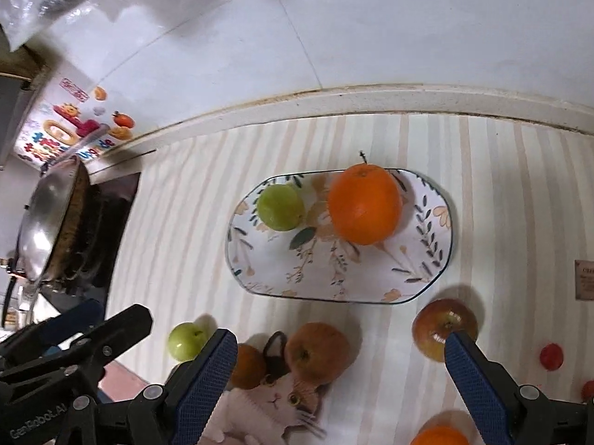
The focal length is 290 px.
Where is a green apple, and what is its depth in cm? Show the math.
Position in the image: (280, 207)
Opposite edges: (280, 184), (280, 230)
Apparent size = 230 − 184 = 46 px
Actual size ≈ 5.4 cm
Distance from the camera = focal length × actual size ÷ apparent size = 290 × 5.4 ÷ 46 = 34.0 cm
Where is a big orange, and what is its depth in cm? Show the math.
Position in the image: (365, 204)
Opposite edges: (352, 165), (377, 243)
Apparent size = √((377 − 352)² + (243 − 165)²) = 82 px
Actual size ≈ 8.1 cm
Distance from the camera = focal length × actual size ÷ apparent size = 290 × 8.1 ÷ 82 = 28.6 cm
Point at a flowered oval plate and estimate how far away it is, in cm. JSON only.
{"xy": [402, 283], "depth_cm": 29.7}
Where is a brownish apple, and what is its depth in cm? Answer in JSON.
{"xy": [317, 352], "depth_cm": 25.5}
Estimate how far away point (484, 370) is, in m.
0.079
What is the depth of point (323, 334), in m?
0.268
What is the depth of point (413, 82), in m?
0.327
